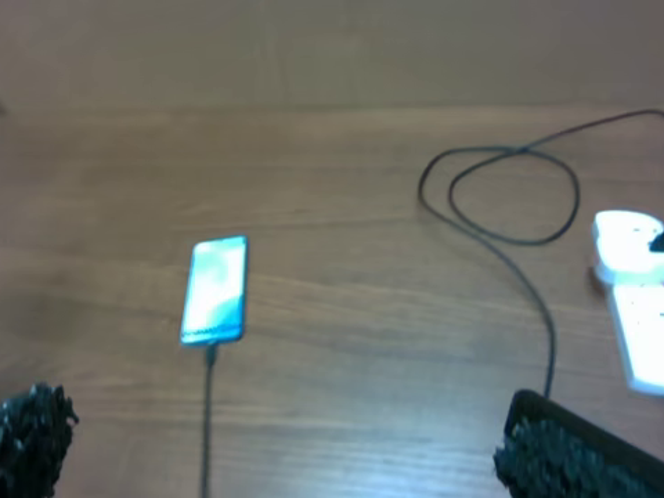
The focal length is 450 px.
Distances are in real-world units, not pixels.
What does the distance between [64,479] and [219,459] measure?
167 mm

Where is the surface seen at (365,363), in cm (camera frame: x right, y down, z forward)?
(3.5, 12.1, 48.2)

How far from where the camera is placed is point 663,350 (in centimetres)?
42.8

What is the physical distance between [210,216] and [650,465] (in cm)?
64.0

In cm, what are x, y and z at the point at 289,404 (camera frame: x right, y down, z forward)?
(-4.4, 16.1, 46.2)

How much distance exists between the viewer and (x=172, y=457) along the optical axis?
17.34 inches

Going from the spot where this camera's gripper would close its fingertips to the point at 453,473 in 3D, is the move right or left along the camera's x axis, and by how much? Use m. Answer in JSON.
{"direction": "right", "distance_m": 0.115}

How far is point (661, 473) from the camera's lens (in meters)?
0.07

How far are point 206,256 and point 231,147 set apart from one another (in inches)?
9.90

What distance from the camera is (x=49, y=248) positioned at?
664mm

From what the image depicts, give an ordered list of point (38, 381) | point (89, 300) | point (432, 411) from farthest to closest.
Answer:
point (89, 300), point (38, 381), point (432, 411)

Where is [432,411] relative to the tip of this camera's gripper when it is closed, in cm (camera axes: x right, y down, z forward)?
(10.4, 12.2, 34.7)

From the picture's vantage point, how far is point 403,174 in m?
0.66

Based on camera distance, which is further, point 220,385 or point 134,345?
point 134,345

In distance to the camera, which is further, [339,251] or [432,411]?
[339,251]

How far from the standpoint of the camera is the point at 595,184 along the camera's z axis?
0.60m

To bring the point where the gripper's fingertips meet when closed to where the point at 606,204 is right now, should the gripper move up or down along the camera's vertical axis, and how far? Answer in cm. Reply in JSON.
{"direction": "up", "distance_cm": 8.9}

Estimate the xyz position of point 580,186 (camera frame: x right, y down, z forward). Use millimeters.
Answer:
(317, -81, 605)

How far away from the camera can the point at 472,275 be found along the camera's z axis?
536 millimetres

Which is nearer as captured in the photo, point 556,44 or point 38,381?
point 38,381

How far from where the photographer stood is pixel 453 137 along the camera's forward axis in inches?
27.66

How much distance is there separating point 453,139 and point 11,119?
969mm

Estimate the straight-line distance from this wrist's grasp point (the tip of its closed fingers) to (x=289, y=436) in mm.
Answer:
380

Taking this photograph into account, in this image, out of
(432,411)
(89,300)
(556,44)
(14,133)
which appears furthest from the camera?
(14,133)

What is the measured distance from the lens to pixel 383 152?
70.1cm

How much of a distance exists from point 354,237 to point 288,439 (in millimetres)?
266

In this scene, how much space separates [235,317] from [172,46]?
0.54 m
